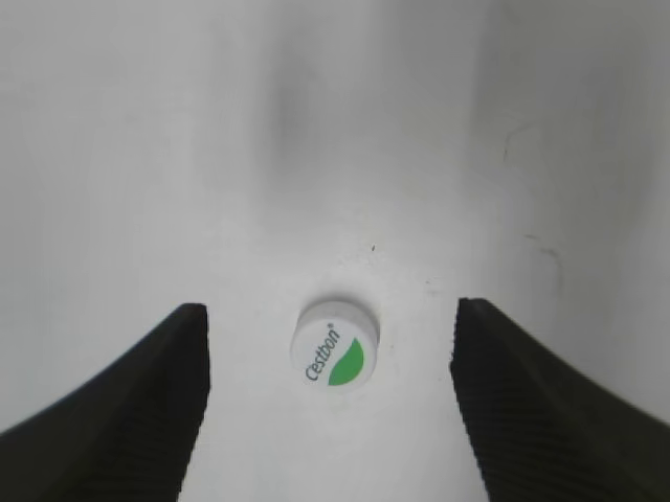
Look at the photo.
Input: How far is the surface at (x=361, y=427) to the surface at (x=160, y=436)? Roughly is fine. Tell me briefly.
Output: About 0.13 m.
Input: What's the distance to the surface at (x=267, y=272) from the camera position? Roughly is fine. Tell me briefly.
Output: Looks like 0.19 m.
Input: What distance is there between the surface at (x=267, y=272) and the surface at (x=241, y=49)? Roughly is fine. Tell me briefly.
Output: Approximately 0.08 m.
Input: What's the straight distance from the surface at (x=420, y=435) over to the surface at (x=446, y=38)? Roughly is fine. Tell me briefly.
Output: ~0.15 m
Input: Guess how far the surface at (x=361, y=427) is from the lens. Roughly is fine. Tell me briefly.
Output: 0.21 m from the camera.
